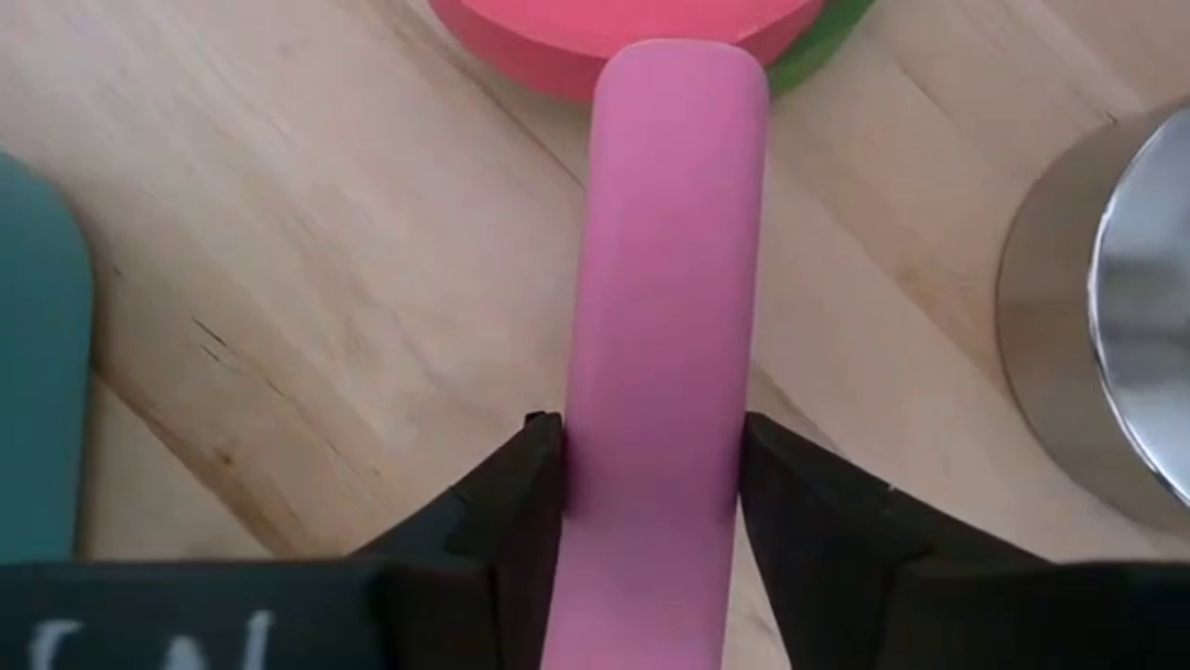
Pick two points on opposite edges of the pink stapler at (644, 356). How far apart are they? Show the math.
Actual size ≈ 2.9 cm
Opposite edges: (573, 350), (747, 366)
Size in the image = √((747 − 573)² + (366 − 350)²) = 175 px
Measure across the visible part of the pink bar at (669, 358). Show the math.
Actual size ≈ 2.9 cm
Opposite edges: (574, 350), (748, 366)
Size in the image = √((748 − 574)² + (366 − 350)²) = 175 px
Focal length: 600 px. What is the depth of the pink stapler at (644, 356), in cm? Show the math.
Depth = focal length × actual size ÷ size in the image = 600 × 2.9 ÷ 175 = 9.9 cm
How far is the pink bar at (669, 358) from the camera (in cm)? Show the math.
Depth = focal length × actual size ÷ size in the image = 600 × 2.9 ÷ 175 = 9.9 cm
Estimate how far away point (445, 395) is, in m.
0.17
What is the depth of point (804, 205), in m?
0.18
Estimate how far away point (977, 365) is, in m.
0.17
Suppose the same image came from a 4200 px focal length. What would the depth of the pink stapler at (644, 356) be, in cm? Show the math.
Depth = focal length × actual size ÷ size in the image = 4200 × 2.9 ÷ 175 = 69.6 cm
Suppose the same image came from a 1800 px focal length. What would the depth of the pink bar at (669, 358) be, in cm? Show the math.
Depth = focal length × actual size ÷ size in the image = 1800 × 2.9 ÷ 175 = 29.8 cm
